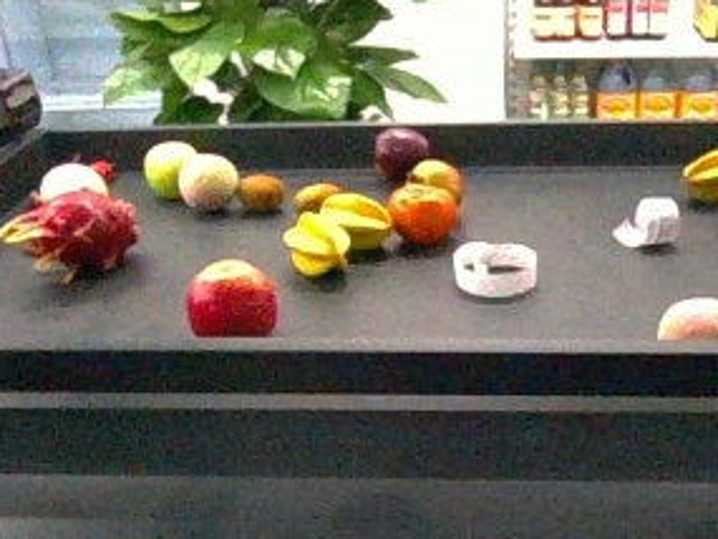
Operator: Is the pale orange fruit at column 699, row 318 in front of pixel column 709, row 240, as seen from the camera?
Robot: yes
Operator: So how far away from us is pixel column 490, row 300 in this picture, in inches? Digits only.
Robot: 44.5
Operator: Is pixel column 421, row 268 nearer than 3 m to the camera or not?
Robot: yes
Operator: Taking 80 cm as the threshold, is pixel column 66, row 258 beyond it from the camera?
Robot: yes
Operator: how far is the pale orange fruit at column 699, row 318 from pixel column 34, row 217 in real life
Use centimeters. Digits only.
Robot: 79.6
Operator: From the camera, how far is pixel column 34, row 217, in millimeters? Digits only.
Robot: 1277
